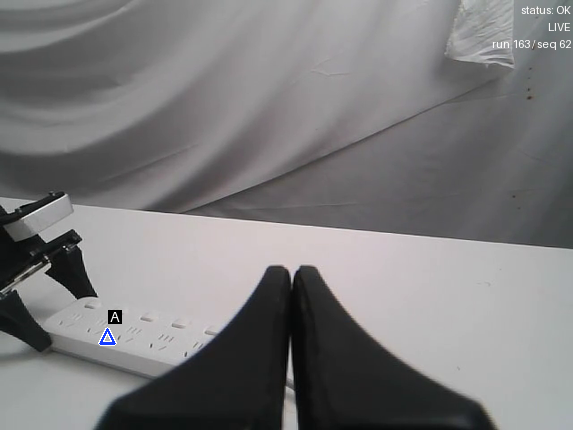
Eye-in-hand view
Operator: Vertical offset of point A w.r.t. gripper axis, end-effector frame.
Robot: down: 22.6 cm
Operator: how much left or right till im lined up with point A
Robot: left: 18.3 cm
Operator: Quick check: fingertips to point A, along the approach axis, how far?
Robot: about 28.4 cm
